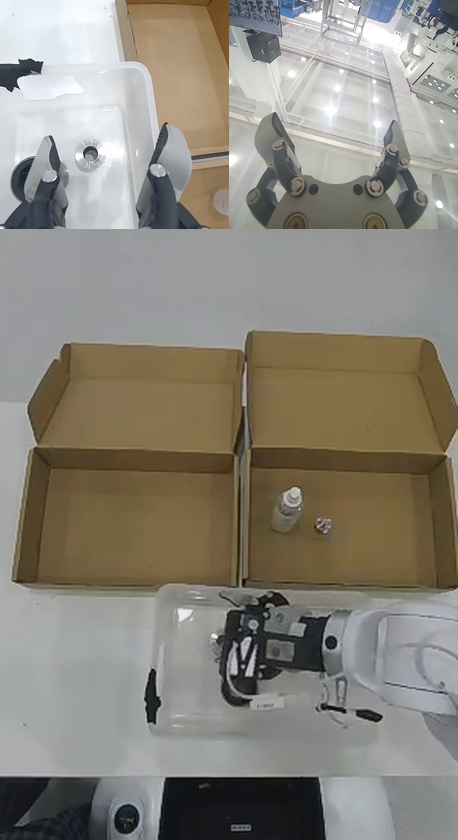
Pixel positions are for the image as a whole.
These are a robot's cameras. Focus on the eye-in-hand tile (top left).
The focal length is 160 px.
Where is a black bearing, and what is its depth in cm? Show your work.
Position in the image: (17, 179)
Edge pixels: (16, 198), (24, 159)
Size in pixels = sqrt((24 - 16)^2 + (198 - 159)^2) = 40 px
True size ≈ 4.0 cm
Distance from the camera = focal length * true size / size in pixels = 160 * 4.0 / 40 = 16.0 cm
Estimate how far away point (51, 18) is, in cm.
29.2
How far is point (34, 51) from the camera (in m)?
0.275
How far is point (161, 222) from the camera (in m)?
0.064
